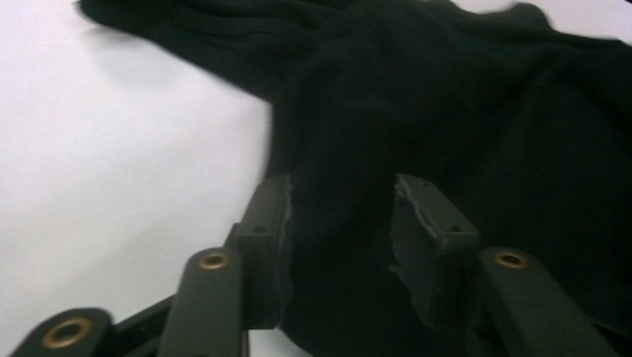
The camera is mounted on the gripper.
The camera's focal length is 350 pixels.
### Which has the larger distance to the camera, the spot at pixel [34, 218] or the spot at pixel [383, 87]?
The spot at pixel [383, 87] is the farther one.

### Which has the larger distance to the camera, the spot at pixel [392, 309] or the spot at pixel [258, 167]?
The spot at pixel [258, 167] is the farther one.

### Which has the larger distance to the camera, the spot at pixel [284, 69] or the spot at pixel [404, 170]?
The spot at pixel [284, 69] is the farther one.

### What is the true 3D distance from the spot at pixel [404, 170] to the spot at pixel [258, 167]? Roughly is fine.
About 3 inches apart.

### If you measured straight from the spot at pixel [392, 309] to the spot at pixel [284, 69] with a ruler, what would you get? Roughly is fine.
Just about 6 inches.

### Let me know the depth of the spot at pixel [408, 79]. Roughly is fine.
9 inches.

